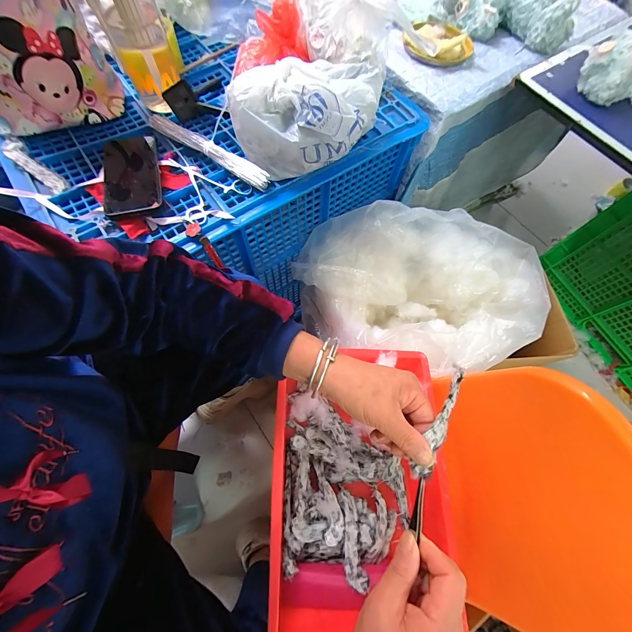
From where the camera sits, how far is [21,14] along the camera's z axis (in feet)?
1.162

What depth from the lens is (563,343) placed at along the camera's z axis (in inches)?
25.47

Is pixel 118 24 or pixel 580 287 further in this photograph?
pixel 580 287

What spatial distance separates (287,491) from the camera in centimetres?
43.2

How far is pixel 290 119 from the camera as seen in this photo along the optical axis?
16.32 inches

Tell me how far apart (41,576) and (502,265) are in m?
0.784

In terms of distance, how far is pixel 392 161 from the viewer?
57.8 cm

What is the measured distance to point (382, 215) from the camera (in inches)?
19.68

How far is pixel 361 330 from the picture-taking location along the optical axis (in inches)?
21.12

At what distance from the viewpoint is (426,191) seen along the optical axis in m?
0.689

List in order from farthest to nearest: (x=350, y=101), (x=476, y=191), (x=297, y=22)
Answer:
(x=476, y=191) > (x=297, y=22) > (x=350, y=101)

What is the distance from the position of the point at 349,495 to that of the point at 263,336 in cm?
32.5

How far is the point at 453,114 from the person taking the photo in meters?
0.553

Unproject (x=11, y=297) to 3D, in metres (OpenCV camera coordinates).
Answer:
(-0.214, -0.013, 0.204)

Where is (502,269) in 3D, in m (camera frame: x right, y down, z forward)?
(0.401, -0.099, 0.624)

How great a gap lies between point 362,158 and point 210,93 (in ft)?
1.065

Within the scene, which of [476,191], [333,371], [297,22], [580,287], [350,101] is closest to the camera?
[333,371]

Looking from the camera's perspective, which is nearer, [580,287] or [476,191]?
[580,287]

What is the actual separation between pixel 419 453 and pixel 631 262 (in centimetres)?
90.4

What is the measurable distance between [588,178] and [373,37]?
1113 millimetres

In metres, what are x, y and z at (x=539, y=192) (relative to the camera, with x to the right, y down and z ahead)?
(0.931, -0.513, 1.208)

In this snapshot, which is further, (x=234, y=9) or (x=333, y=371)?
(x=234, y=9)

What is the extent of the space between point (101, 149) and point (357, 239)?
47.2 cm
